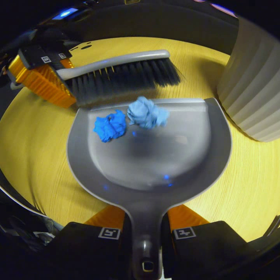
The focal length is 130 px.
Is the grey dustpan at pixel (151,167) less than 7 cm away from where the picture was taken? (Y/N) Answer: N
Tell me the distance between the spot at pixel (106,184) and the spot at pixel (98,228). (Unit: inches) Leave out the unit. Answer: 3.1
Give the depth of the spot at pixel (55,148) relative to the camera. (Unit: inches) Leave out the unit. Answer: 7.7
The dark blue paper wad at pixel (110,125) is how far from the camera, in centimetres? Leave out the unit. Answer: 17.2
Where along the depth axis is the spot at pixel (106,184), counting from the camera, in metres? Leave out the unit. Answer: 0.141
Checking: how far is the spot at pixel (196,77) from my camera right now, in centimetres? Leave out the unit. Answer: 22.6
